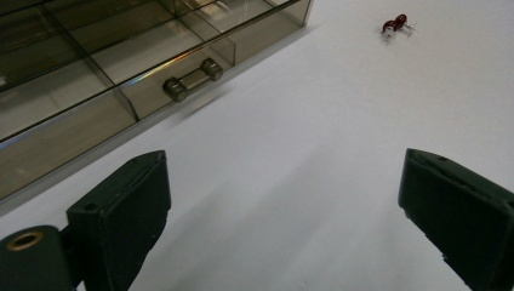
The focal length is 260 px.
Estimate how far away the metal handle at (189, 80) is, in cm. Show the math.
Real span ≈ 3.3 cm
Edges: (168, 94), (217, 64)
Span in pixels = sqrt((217 - 168)^2 + (94 - 64)^2) = 57 px
Distance = focal length * real span / span in pixels = 260 * 3.3 / 57 = 15.1 cm
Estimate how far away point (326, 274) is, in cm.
11.6
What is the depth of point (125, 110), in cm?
13.5
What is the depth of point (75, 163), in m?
0.133
